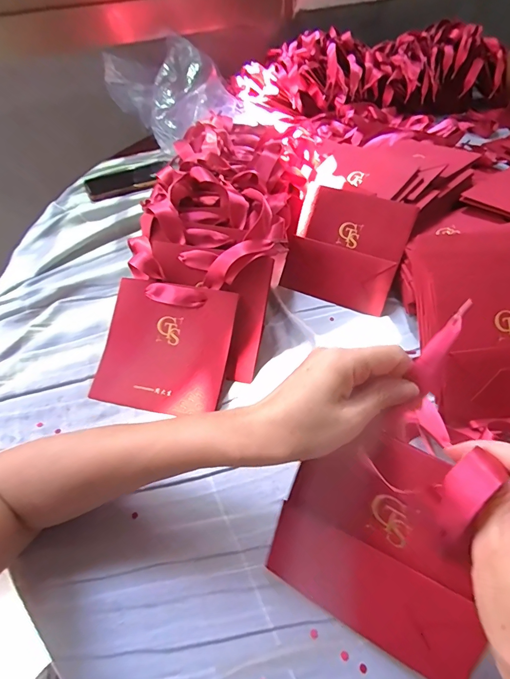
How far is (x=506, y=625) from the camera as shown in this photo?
179 millimetres

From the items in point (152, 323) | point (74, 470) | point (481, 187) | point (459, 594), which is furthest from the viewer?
point (481, 187)

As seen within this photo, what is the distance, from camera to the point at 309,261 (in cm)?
50.0

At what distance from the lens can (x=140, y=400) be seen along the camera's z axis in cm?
39.4

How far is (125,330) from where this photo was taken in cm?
41.5

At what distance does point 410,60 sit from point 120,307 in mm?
849

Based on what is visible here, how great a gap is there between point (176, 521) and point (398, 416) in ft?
0.670

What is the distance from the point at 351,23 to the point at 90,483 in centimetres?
126.4

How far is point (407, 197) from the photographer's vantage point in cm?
49.0

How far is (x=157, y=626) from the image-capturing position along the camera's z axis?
27.3cm

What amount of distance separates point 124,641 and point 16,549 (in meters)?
0.104

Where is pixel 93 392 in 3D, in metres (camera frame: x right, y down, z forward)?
(-0.173, 0.057, 0.400)

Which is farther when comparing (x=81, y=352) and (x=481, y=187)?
(x=481, y=187)

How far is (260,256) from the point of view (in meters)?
0.397

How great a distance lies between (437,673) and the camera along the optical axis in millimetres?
233

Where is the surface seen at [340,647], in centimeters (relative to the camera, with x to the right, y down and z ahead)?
(6.0, 21.8, 26.4)

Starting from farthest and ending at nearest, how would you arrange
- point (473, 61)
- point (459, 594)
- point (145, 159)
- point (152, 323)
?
point (473, 61) > point (145, 159) > point (152, 323) > point (459, 594)

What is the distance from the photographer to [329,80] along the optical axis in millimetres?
800

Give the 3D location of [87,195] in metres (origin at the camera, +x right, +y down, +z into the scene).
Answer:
(-0.305, -0.263, 0.679)

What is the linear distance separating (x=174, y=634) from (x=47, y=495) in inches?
5.36

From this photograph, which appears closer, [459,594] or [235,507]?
[459,594]

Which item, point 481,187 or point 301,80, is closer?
point 481,187

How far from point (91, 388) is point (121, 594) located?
7.82 inches
